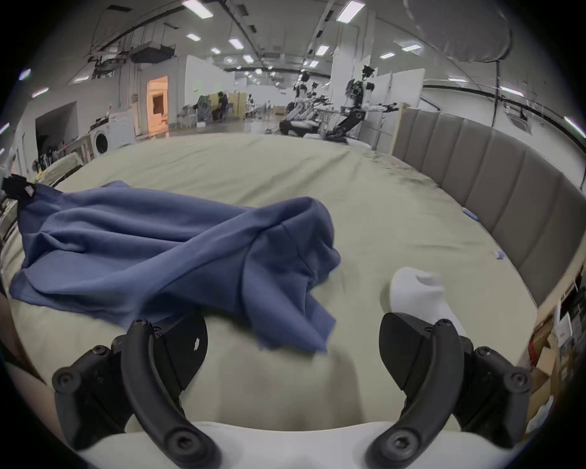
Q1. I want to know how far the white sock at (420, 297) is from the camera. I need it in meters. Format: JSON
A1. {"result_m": 0.12}

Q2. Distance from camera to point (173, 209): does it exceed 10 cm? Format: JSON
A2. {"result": true}

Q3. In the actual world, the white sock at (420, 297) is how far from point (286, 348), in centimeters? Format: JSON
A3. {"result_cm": 12}

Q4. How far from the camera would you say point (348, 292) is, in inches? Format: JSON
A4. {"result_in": 6}

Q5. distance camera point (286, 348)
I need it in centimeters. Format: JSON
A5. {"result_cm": 11}

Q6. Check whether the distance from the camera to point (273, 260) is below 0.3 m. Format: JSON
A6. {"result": true}

